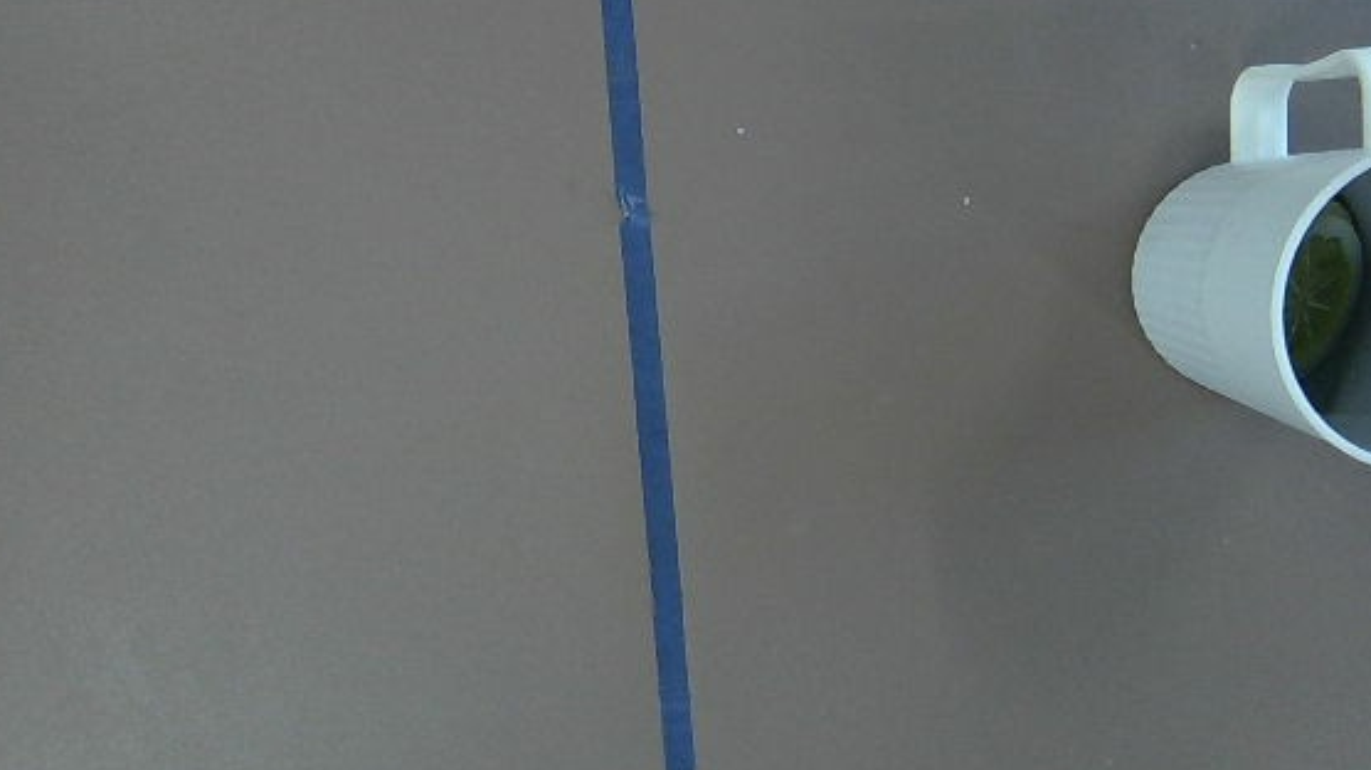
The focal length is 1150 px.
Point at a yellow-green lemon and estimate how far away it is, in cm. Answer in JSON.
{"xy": [1325, 299], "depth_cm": 36.7}
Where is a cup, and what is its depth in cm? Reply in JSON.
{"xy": [1234, 280], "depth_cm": 31.3}
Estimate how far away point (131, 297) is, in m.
0.366
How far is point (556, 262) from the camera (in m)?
0.372
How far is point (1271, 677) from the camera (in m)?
0.390
